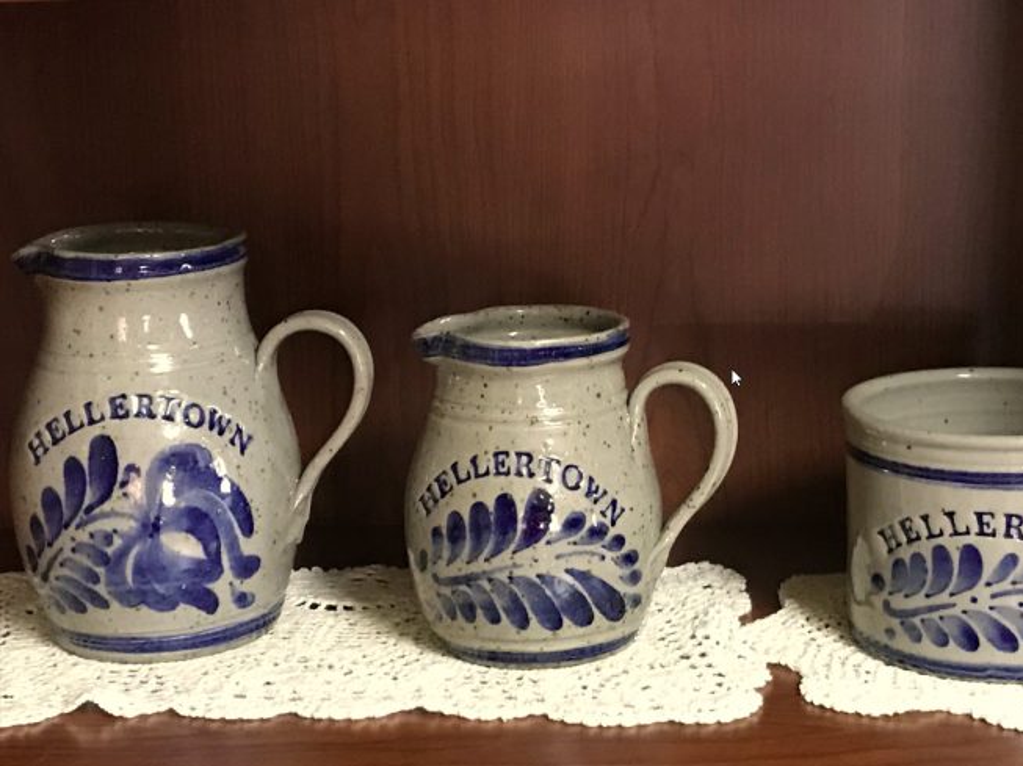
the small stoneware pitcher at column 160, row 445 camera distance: 1.24 m
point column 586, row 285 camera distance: 1.39 m
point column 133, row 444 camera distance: 1.24 m
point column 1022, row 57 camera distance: 1.34 m
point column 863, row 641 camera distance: 1.26 m
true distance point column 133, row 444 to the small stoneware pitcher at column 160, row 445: 0.01 m
